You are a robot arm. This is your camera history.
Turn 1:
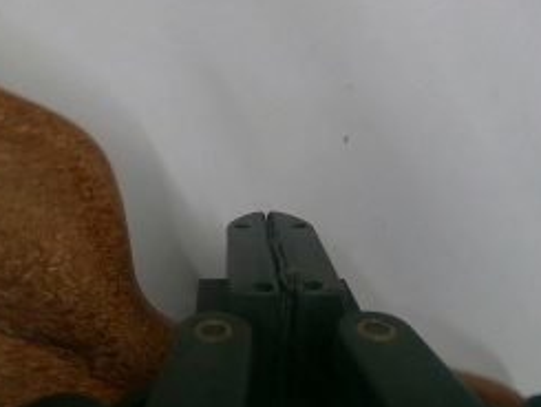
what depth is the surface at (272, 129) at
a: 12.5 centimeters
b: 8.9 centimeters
a: 12.5 centimeters
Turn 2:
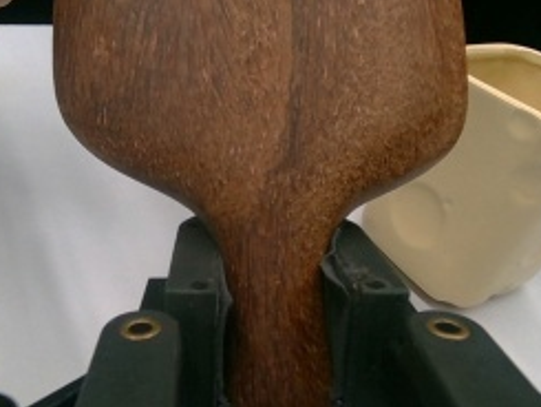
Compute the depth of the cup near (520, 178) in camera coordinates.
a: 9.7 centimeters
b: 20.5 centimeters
b: 20.5 centimeters
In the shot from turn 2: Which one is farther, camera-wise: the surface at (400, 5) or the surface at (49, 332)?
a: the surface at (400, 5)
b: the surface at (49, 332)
b: the surface at (49, 332)
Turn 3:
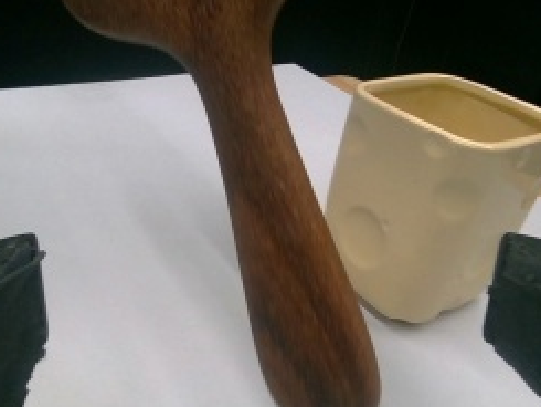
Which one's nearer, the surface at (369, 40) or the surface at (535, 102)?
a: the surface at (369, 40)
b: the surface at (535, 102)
a: the surface at (369, 40)
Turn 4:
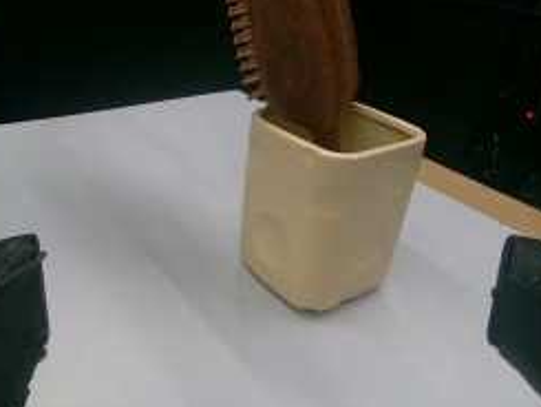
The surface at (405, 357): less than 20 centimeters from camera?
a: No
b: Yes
a: No
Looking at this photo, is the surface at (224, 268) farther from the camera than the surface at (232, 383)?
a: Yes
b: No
a: Yes
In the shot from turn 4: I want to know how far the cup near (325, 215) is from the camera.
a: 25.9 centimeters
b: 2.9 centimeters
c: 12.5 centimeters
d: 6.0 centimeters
a: 25.9 centimeters
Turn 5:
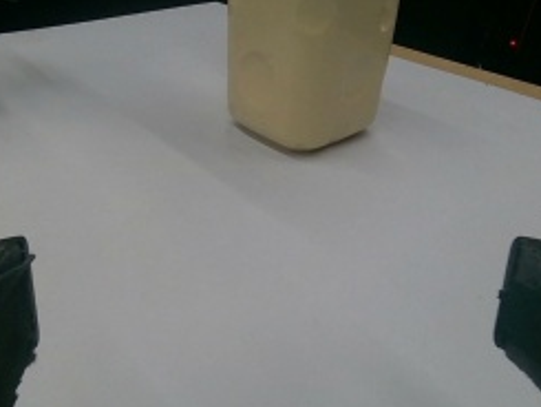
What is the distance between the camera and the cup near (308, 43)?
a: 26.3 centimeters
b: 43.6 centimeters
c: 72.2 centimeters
a: 26.3 centimeters
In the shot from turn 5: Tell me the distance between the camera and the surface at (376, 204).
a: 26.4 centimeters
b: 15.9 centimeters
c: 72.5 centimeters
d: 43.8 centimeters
a: 26.4 centimeters
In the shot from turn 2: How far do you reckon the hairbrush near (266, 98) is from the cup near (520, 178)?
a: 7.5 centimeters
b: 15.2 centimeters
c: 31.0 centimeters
b: 15.2 centimeters
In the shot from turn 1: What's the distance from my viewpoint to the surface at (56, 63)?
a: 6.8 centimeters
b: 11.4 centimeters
b: 11.4 centimeters
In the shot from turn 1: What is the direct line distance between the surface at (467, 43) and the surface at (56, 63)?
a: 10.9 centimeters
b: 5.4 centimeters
a: 10.9 centimeters
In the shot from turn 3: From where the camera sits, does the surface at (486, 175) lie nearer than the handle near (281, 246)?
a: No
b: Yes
a: No
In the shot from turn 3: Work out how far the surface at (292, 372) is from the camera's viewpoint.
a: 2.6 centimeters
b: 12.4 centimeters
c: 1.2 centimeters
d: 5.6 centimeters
b: 12.4 centimeters
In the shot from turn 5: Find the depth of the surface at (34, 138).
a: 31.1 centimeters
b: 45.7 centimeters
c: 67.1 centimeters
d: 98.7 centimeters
a: 31.1 centimeters
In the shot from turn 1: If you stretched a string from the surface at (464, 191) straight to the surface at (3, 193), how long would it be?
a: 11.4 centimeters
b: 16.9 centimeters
a: 11.4 centimeters
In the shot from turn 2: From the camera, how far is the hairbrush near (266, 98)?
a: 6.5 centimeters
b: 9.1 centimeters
b: 9.1 centimeters
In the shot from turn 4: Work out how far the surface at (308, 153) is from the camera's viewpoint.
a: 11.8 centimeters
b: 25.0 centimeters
b: 25.0 centimeters
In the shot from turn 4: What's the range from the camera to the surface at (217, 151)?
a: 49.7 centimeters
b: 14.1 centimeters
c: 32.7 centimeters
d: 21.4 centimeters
a: 49.7 centimeters
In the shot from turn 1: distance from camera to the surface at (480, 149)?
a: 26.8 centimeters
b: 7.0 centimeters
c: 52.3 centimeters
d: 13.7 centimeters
d: 13.7 centimeters
